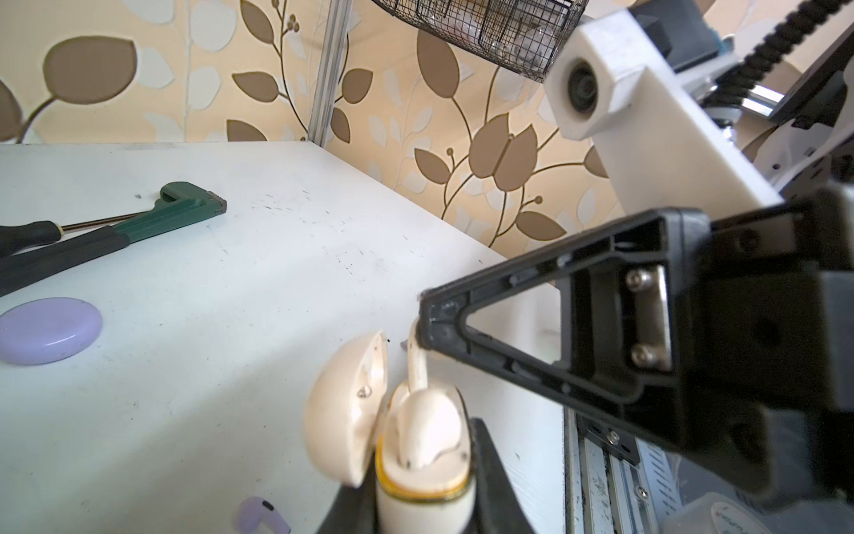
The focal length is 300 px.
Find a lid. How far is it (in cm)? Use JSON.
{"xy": [333, 414], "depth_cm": 6.5}
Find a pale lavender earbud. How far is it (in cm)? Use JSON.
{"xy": [256, 512], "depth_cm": 18.1}
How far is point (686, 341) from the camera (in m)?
0.082
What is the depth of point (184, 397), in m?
0.217
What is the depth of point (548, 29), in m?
0.506
